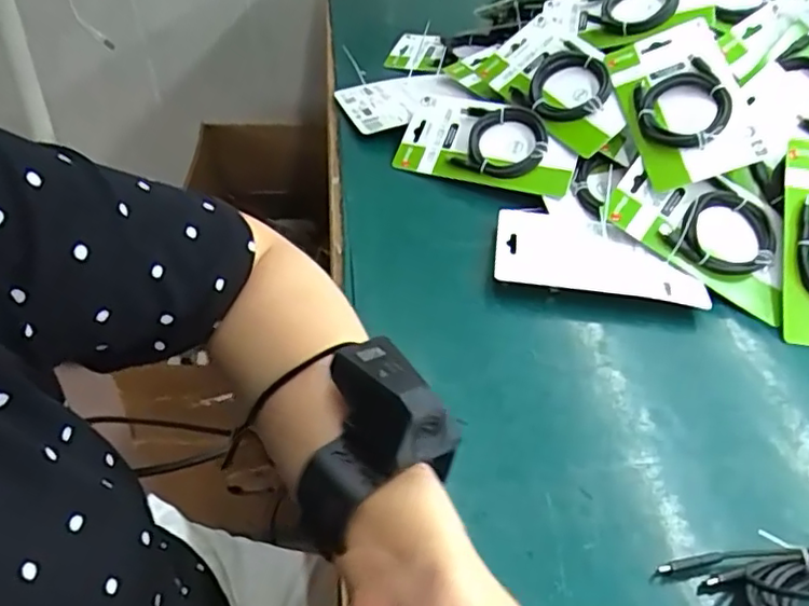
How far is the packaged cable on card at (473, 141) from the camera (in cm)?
66.1
